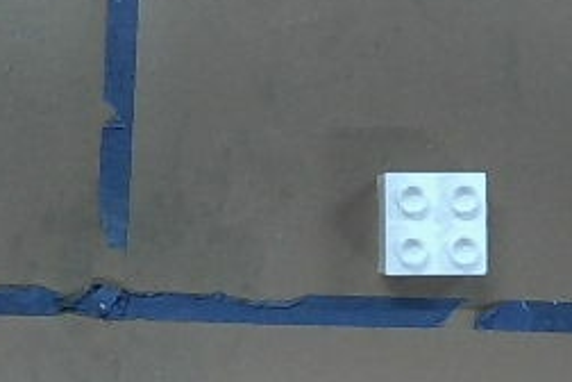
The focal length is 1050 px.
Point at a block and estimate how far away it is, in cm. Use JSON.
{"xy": [432, 212], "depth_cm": 32.4}
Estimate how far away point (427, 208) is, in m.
0.324
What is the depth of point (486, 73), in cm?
34.6
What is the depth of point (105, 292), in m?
0.335
